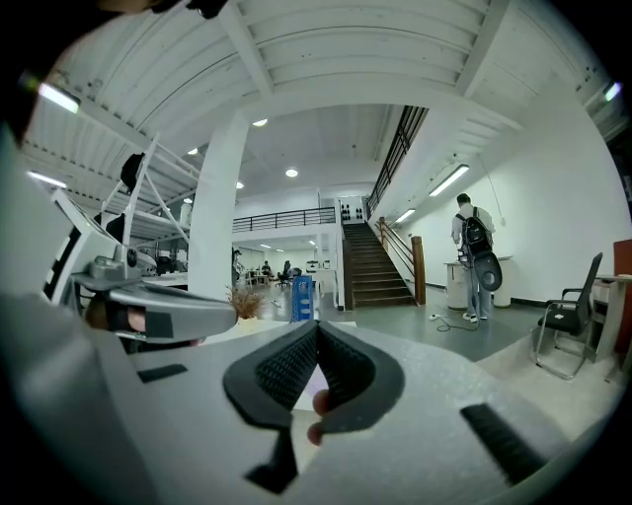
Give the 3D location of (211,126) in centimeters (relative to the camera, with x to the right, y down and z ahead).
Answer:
(-120.8, -140.3, 119.3)

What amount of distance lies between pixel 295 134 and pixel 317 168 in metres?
2.19

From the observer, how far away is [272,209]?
749.6cm

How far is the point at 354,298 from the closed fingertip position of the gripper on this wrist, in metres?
2.90

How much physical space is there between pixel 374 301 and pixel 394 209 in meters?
3.10

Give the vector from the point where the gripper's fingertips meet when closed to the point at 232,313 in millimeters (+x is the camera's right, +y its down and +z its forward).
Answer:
(-68, 4, 9)

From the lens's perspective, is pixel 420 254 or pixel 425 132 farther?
pixel 420 254

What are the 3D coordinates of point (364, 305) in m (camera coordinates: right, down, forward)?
(0.889, 1.057, 2.623)

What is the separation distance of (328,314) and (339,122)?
6.30 metres

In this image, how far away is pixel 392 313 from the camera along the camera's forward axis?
2144 mm

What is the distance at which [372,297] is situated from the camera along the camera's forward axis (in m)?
2.73

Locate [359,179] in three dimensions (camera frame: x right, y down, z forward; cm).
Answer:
(205.8, -340.7, 668.3)

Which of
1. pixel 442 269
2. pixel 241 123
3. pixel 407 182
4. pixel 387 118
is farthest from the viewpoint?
pixel 387 118

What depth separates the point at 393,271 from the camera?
330.1 centimetres

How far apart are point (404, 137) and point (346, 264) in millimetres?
2939

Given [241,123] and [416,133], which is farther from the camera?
[416,133]

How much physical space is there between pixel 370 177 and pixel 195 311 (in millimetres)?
7901

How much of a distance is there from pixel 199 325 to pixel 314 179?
25.291 ft

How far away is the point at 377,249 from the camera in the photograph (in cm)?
438.2

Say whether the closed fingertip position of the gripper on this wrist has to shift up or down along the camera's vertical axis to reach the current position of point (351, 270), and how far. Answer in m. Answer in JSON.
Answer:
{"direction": "down", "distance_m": 0.337}

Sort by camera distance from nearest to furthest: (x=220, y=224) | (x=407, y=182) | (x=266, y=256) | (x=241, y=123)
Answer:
(x=220, y=224) < (x=241, y=123) < (x=407, y=182) < (x=266, y=256)

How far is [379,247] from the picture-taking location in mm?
4470

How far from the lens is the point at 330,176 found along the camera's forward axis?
6846 millimetres

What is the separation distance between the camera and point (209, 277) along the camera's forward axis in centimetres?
87.2

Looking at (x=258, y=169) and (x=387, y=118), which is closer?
(x=387, y=118)

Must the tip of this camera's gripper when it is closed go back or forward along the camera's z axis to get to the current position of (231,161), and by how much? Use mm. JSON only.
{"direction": "forward", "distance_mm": 961}

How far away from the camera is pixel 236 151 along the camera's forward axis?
1.11 metres
